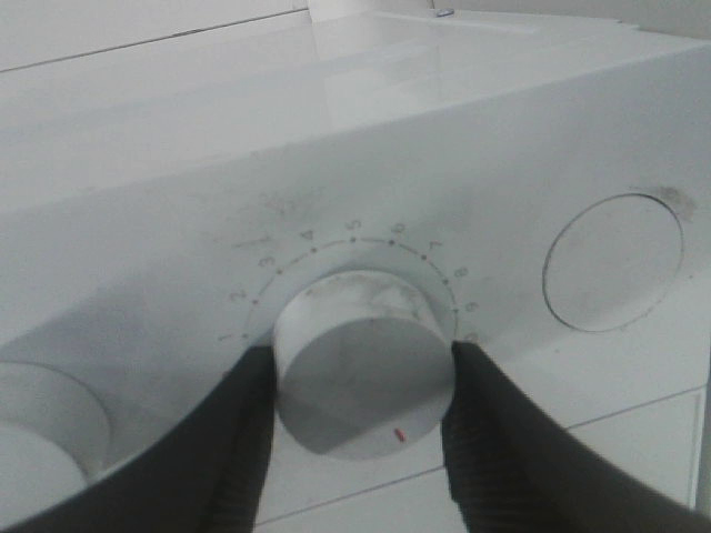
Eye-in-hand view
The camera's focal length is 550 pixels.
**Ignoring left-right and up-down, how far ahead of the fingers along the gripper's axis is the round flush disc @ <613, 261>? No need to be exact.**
Along the tool axis, the round flush disc @ <613, 261> sits beyond the tool tip by 2 cm.

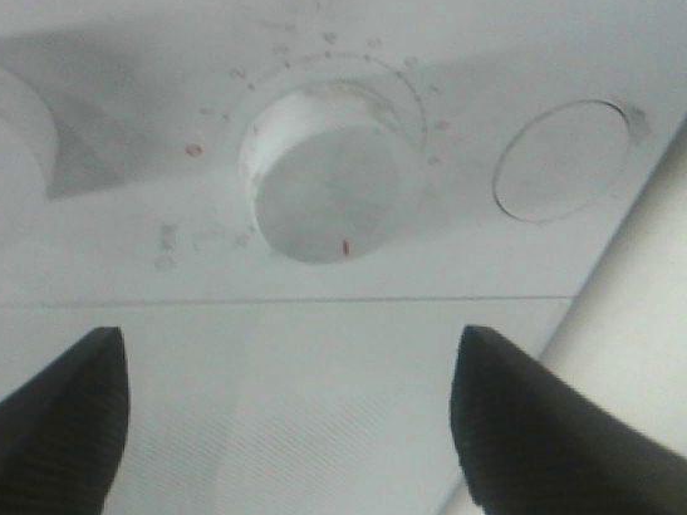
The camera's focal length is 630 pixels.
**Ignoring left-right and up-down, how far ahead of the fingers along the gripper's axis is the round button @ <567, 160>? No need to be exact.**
Along the tool axis, the round button @ <567, 160> sits beyond the tool tip by 5 cm.

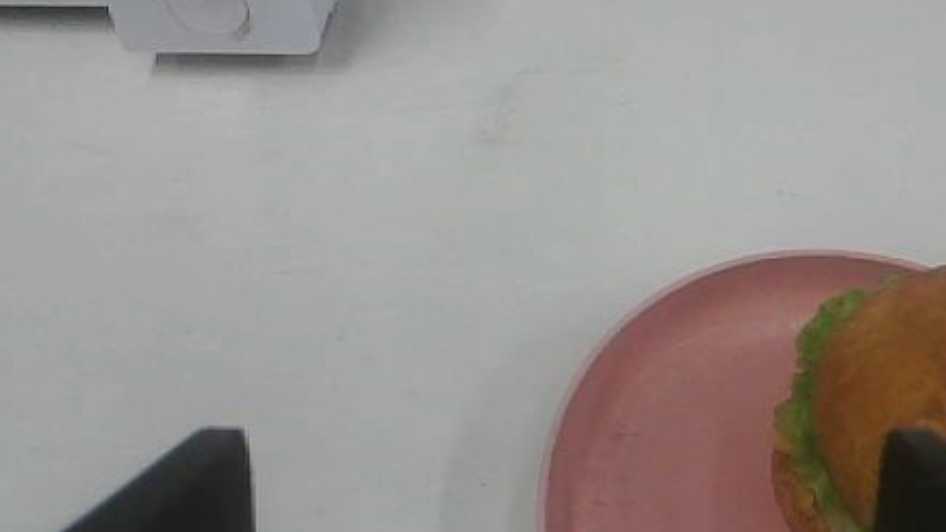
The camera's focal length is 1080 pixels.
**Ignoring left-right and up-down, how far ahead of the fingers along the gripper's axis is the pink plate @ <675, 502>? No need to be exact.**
Along the tool axis, the pink plate @ <675, 502> sits beyond the tool tip by 21 cm.

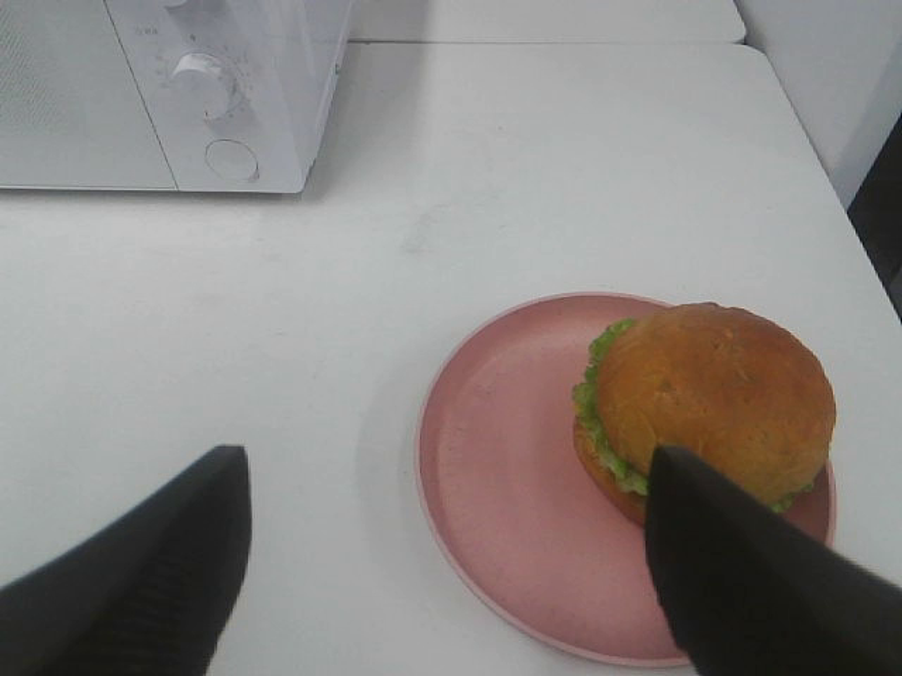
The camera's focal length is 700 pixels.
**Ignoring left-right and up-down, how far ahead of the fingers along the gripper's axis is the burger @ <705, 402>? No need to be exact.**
Along the tool axis, the burger @ <705, 402> sits beyond the tool tip by 17 cm.

